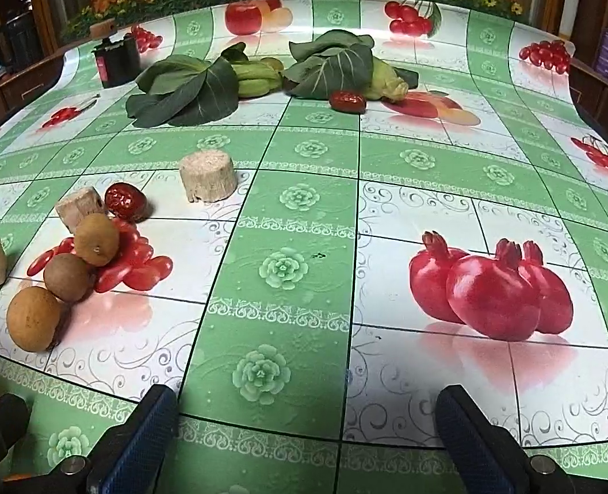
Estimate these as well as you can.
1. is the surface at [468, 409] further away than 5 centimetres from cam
yes
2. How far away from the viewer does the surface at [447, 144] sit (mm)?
237 millimetres
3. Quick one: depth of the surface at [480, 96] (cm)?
32.4 centimetres
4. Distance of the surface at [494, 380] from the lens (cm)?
11.5 centimetres
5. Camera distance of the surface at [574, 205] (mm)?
198 millimetres
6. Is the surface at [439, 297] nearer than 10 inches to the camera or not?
yes
